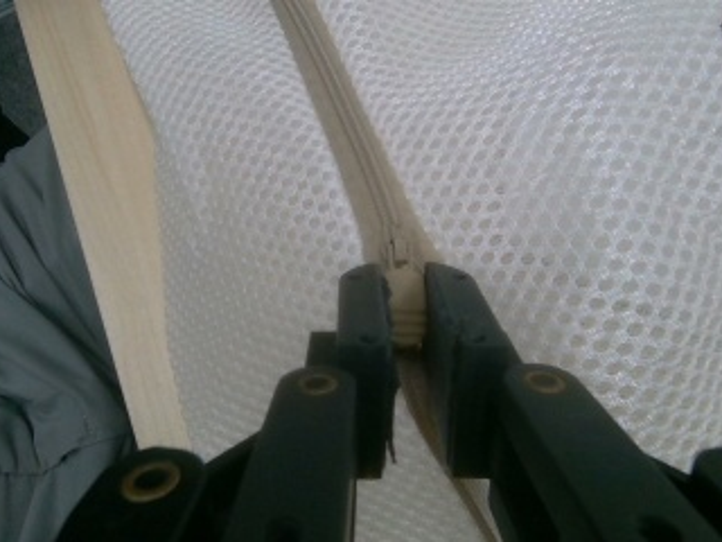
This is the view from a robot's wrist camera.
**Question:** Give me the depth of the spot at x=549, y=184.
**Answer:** roughly 13.1 cm

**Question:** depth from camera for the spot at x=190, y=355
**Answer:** roughly 15.0 cm

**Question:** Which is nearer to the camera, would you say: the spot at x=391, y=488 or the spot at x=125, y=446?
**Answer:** the spot at x=391, y=488

